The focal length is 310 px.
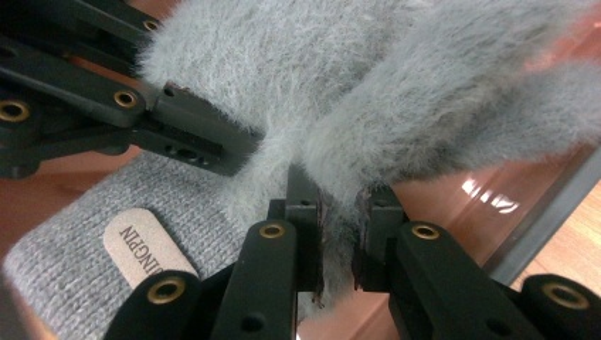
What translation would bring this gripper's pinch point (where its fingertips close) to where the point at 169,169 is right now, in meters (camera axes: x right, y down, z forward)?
(-0.059, -0.009, 0.007)

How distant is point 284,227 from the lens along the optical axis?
2.77 inches

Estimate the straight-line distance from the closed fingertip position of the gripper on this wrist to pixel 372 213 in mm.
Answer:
38

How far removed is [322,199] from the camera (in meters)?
0.09

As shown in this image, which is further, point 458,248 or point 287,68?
point 287,68

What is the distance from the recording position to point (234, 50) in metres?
0.09

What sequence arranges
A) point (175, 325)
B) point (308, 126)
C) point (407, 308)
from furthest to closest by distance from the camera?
point (308, 126) → point (407, 308) → point (175, 325)

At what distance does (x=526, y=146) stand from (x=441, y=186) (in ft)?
0.29

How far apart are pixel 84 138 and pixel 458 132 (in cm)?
9.4

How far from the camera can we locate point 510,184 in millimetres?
153

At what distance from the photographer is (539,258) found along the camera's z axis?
14.3 centimetres

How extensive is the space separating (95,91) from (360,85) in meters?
0.07

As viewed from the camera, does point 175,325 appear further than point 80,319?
No

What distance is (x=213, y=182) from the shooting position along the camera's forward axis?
0.11 metres

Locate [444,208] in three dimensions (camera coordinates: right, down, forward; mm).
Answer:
(74, 19, 156)

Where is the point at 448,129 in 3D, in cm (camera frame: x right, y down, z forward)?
(3.9, -1.1, 8.0)

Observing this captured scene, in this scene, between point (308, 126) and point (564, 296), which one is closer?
point (564, 296)

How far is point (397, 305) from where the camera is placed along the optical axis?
74mm

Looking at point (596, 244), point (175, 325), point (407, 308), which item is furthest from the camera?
point (596, 244)

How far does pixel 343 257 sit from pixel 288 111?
4.6cm

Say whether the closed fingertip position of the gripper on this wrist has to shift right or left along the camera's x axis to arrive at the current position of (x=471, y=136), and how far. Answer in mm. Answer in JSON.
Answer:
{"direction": "right", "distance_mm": 36}

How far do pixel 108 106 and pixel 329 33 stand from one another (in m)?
0.06

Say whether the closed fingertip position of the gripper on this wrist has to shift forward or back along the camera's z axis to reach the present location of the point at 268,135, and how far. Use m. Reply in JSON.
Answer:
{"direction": "back", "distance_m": 0.021}

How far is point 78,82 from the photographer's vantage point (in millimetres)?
72

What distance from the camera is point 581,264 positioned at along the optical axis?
139mm

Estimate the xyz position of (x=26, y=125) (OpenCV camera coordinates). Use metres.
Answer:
(-0.056, -0.009, 0.063)

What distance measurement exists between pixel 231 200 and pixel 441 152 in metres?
0.06
